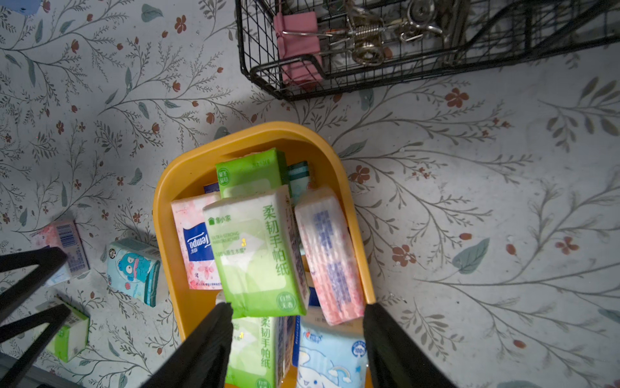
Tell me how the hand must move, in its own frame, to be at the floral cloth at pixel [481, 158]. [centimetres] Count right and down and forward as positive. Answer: [14.4, -3.1, 10.5]
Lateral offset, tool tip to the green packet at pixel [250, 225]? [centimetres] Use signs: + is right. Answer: -3.2
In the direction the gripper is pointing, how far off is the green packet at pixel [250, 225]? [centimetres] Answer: 4.9
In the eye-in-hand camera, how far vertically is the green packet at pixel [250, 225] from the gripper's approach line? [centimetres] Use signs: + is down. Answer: -0.9
